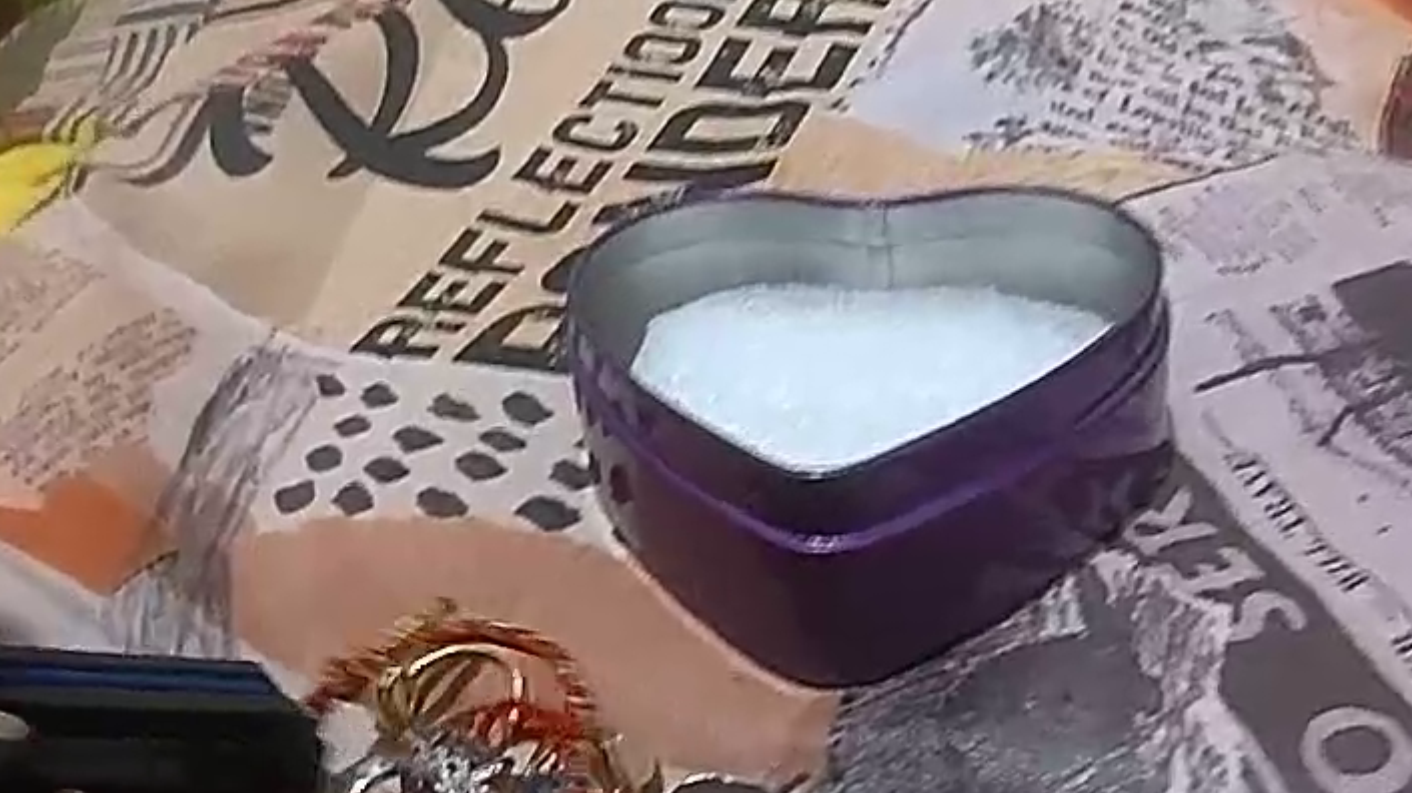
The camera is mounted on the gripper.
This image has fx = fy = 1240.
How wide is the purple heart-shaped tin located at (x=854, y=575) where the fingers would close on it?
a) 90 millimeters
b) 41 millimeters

a)

